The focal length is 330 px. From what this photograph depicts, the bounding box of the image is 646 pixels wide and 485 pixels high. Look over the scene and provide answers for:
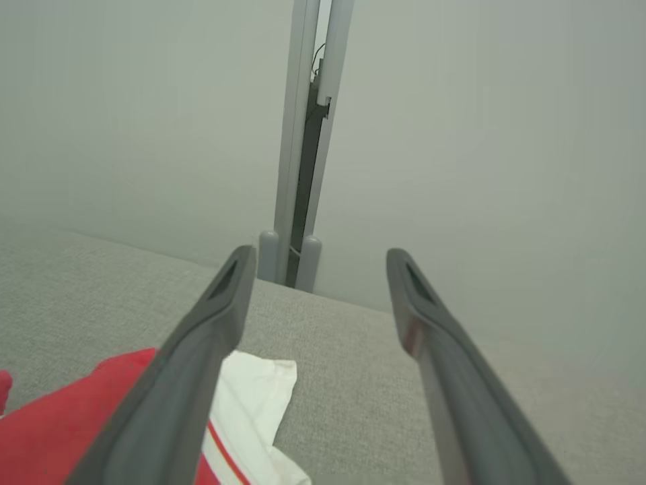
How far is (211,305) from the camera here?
8.3 centimetres

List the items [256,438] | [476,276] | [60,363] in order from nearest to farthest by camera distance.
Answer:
[256,438]
[60,363]
[476,276]

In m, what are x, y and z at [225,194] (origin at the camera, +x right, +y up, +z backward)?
(-0.183, 0.091, -0.617)

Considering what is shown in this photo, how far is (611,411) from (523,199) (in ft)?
1.156

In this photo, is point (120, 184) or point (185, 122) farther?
point (120, 184)

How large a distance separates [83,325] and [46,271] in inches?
3.61

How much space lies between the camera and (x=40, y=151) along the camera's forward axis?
25.03 inches

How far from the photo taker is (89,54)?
52.8cm

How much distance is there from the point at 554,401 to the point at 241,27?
0.581m

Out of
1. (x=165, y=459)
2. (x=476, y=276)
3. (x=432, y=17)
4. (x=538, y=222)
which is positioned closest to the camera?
(x=165, y=459)

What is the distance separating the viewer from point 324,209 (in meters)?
0.612

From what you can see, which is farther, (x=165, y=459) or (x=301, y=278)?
(x=301, y=278)

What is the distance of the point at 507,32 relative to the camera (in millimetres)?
425

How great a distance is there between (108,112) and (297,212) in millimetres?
375

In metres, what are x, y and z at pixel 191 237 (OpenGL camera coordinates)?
(-0.270, 0.011, -0.679)

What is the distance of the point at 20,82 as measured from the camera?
0.569 metres

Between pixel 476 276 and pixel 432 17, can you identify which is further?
pixel 476 276

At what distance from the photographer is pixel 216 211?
63.8cm

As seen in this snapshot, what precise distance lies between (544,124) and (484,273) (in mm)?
270

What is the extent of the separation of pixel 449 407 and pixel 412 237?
55.9cm

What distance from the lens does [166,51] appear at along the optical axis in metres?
0.507

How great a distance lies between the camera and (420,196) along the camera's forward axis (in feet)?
1.843

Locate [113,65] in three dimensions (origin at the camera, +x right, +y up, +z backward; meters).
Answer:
(-0.345, 0.292, -0.530)
